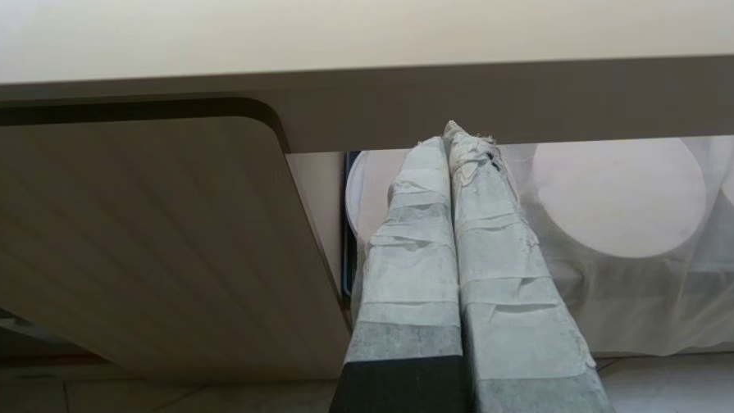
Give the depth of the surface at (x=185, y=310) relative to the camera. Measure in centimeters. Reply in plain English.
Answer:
64.7 cm or so.
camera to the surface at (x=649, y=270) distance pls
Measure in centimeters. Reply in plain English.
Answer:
Roughly 65.9 cm from the viewpoint.
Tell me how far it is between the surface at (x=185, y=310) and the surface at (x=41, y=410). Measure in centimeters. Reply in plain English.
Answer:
66.5 cm
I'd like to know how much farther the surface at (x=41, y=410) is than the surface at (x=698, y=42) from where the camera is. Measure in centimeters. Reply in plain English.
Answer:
The surface at (x=41, y=410) is 79.3 cm farther back.
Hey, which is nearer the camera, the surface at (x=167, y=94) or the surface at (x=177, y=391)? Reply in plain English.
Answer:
The surface at (x=167, y=94) sits closer.
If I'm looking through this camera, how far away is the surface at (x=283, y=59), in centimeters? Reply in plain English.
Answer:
It's about 30.5 cm away.
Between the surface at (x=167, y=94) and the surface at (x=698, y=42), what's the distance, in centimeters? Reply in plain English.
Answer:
Close to 32.1 cm.
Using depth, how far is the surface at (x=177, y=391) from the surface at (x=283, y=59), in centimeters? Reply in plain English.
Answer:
That's roughly 95.1 cm.
